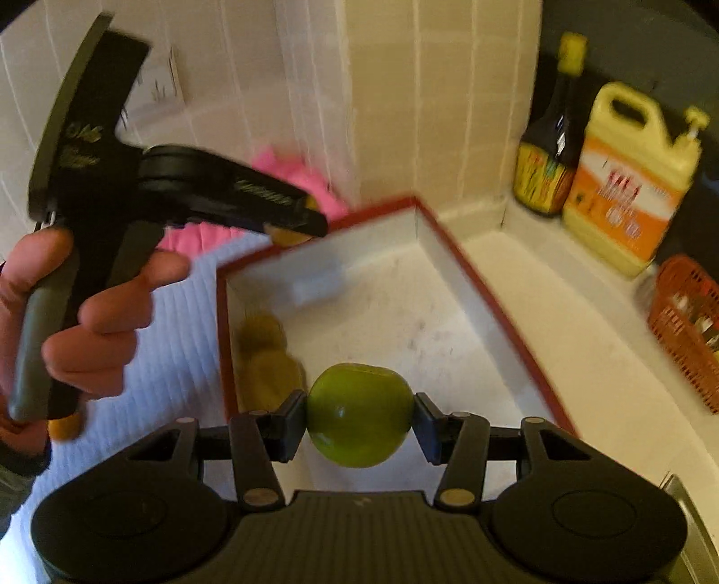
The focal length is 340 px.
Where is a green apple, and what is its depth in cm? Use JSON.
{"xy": [360, 408], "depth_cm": 11.5}
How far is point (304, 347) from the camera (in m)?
0.321
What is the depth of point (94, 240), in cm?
10.8
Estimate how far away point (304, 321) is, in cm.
33.8
